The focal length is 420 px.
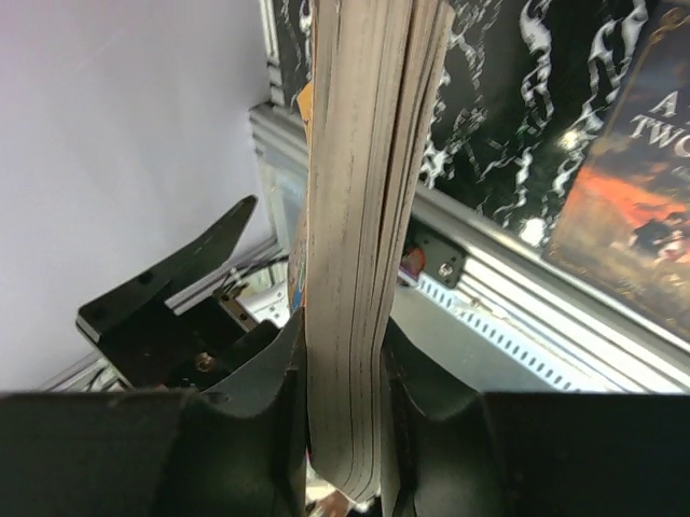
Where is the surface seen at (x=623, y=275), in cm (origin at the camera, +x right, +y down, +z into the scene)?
(21.7, 1.0, 33.0)

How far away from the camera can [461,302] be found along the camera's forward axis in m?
0.53

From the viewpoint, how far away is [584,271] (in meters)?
0.35

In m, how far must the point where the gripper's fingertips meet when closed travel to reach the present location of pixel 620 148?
0.25

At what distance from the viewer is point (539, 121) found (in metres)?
0.34

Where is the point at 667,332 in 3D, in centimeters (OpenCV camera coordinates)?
(27.1, 5.9, 35.4)

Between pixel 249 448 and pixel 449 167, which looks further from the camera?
pixel 449 167

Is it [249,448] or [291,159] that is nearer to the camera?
[249,448]

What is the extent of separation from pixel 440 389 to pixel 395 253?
36 millimetres

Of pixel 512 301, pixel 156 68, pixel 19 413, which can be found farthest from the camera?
pixel 156 68

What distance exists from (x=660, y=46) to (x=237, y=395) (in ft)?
0.97

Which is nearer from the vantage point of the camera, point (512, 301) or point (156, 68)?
point (512, 301)

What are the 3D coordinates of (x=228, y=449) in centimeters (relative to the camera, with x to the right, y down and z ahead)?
(-1.4, 2.2, 4.8)

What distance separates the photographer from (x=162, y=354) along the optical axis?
0.26 metres

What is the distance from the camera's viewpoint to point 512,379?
21.28 inches

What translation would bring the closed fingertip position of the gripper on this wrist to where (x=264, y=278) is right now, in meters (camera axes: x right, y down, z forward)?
(-0.173, 0.012, 0.725)

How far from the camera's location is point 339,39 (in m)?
0.08

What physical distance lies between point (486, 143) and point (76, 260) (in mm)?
554

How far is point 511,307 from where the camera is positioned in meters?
0.47

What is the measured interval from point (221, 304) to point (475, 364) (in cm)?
39.8

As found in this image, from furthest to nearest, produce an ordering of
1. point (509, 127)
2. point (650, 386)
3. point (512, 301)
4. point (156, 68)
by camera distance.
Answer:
1. point (156, 68)
2. point (512, 301)
3. point (650, 386)
4. point (509, 127)

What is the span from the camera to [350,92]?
0.09 metres

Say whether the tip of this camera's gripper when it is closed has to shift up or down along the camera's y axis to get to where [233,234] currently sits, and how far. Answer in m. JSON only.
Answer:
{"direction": "up", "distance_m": 0.038}

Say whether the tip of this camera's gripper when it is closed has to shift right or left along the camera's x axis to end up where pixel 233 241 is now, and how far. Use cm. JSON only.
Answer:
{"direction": "left", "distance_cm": 7.2}

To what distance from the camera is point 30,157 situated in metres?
0.47

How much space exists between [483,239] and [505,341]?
142mm

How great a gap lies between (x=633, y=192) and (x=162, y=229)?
2.017ft
